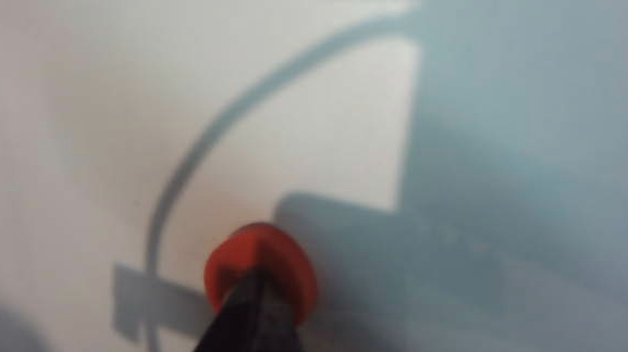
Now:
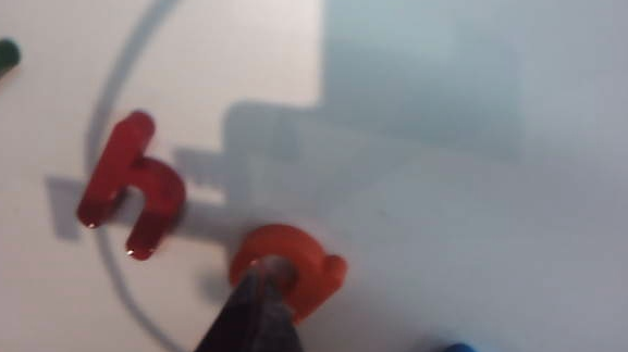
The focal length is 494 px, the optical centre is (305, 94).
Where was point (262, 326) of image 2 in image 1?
on the gripper
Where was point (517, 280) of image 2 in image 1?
out of view
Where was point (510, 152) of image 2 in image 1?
out of view
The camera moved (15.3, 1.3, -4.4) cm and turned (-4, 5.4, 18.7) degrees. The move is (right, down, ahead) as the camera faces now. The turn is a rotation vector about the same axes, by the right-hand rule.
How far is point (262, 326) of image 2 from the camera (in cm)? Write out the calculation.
In image 1: it moves with the camera, so can't triangulate
Depth by eye ≈ 8.1 cm
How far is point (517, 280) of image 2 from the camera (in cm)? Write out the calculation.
In image 1: out of view, so can't triangulate
Depth by eye ≈ 10.0 cm
